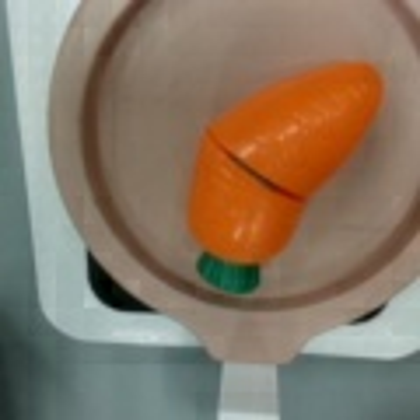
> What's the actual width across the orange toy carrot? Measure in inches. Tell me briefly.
1.2 in wide.
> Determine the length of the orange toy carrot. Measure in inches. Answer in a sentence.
It comes to about 2.4 in.
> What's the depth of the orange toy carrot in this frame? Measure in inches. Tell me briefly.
5.4 in.
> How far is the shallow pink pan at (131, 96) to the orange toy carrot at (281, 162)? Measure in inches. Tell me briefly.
Close to 2.4 in.
